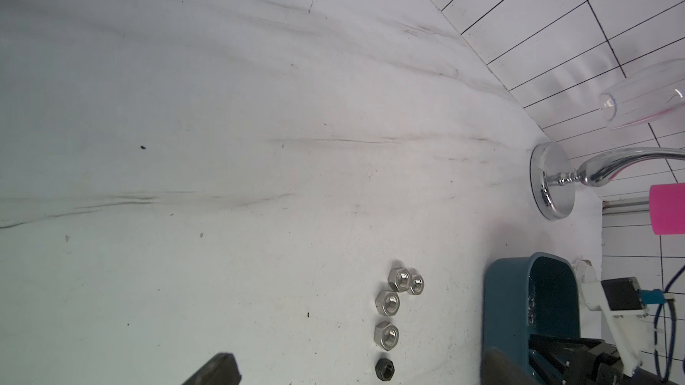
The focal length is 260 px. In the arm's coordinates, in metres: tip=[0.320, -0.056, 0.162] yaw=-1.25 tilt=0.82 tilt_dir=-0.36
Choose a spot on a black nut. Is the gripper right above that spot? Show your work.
Black nut: pixel (383, 368)
Spot straight below the gripper: (249, 300)
Offset right in the image ≈ 0.135 m
Offset up in the image ≈ -0.075 m
Image right, in the arm's axes = (cos(yaw), sin(yaw)) = (cos(-1.25), sin(-1.25)) = (0.315, -0.949)
Image up, in the arm's axes = (-sin(yaw), cos(yaw)) = (0.949, 0.315)
Move = offset right · image right + offset up · image up = 0.135 · (0.315, -0.949) + (-0.075) · (0.949, 0.315) = (-0.029, -0.152) m
Target = tip + move = (0.320, -0.056) + (-0.029, -0.152) = (0.291, -0.208) m
Length of the move = √((-0.029)² + (-0.152)²) = 0.155 m
Lined up (within 0.02 m)? 0.155 ≥ 0.02, so no
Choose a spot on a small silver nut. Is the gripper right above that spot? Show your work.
Small silver nut: pixel (386, 331)
Spot straight below the gripper: (249, 300)
Offset right in the image ≈ 0.146 m
Offset up in the image ≈ -0.044 m
Image right, in the arm's axes = (cos(yaw), sin(yaw)) = (cos(-1.25), sin(-1.25)) = (0.315, -0.949)
Image up, in the arm's axes = (-sin(yaw), cos(yaw)) = (0.949, 0.315)
Move = offset right · image right + offset up · image up = 0.146 · (0.315, -0.949) + (-0.044) · (0.949, 0.315) = (0.004, -0.152) m
Target = tip + move = (0.320, -0.056) + (0.004, -0.152) = (0.324, -0.208) m
Length of the move = √(0.004² + (-0.152)²) = 0.152 m
Lined up (within 0.02 m)? 0.152 ≥ 0.02, so no
